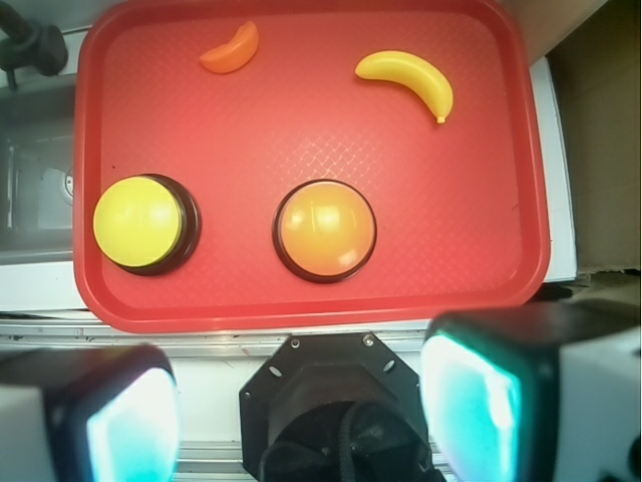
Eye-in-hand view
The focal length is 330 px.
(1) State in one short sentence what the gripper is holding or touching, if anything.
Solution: The gripper doesn't appear to be holding or touching anything.
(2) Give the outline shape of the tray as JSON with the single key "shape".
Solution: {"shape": "rounded rectangle"}
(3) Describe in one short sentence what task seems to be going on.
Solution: No action is clearly under way, but the robot may be about to press a button or pick up an item from the tray.
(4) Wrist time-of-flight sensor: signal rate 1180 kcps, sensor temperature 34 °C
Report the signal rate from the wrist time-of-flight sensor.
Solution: 1180 kcps
(5) Report the depth value at the orange-topped button at <326, 230>. Tell me briefly.
Solution: It's roughly 0.279 metres from the lens.
